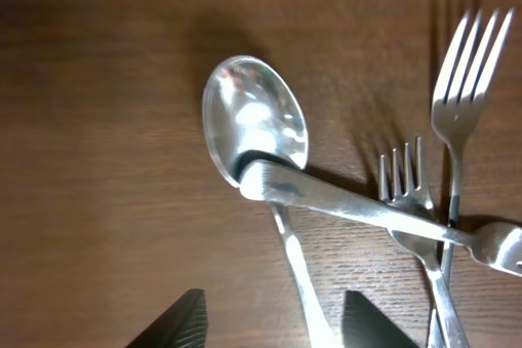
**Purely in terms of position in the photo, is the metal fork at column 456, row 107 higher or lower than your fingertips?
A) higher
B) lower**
A)

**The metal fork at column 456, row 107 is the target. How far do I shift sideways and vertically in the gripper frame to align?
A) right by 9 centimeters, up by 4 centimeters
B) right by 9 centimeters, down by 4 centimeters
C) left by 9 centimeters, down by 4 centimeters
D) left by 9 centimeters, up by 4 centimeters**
A)

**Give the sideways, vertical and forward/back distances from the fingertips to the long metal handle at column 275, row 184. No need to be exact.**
right by 0 centimeters, up by 1 centimeter, forward by 6 centimeters

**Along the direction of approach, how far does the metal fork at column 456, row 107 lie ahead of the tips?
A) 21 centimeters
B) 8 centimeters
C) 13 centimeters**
B)

